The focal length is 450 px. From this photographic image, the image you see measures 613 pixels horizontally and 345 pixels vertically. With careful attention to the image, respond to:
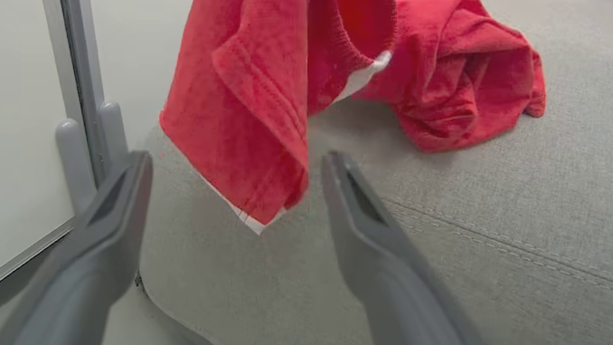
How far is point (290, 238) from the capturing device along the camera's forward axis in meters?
0.352

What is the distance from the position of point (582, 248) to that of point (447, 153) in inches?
3.94

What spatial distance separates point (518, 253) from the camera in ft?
0.962

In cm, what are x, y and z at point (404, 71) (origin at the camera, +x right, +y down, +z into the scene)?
(6.8, -7.1, 31.4)

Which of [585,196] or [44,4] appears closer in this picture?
[585,196]

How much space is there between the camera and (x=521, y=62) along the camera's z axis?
34.1 centimetres

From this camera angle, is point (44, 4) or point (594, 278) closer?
point (594, 278)

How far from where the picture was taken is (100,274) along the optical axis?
0.074m

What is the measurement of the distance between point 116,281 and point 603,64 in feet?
1.804

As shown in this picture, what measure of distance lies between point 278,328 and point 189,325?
13.3 centimetres

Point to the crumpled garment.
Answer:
(459, 73)

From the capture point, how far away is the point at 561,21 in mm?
634

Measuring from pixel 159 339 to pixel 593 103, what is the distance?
0.563 m

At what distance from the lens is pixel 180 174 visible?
0.397 meters

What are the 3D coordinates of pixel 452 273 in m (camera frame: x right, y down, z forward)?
(0.093, 0.064, 0.304)

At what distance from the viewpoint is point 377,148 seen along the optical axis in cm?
35.3

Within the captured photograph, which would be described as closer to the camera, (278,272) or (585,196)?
(585,196)

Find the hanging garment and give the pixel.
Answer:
[259,29]

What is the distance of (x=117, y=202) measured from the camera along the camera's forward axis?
0.083m
